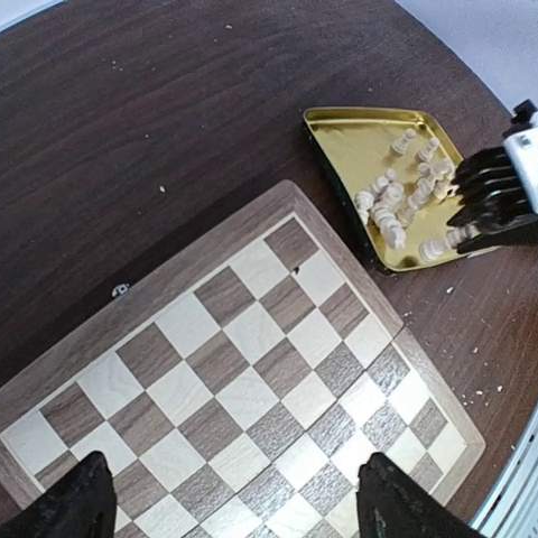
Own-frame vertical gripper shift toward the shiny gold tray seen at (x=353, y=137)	up
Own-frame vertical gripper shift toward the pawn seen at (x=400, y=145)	up
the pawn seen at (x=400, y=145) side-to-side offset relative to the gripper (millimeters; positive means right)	165
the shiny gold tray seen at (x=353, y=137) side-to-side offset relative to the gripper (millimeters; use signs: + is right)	113
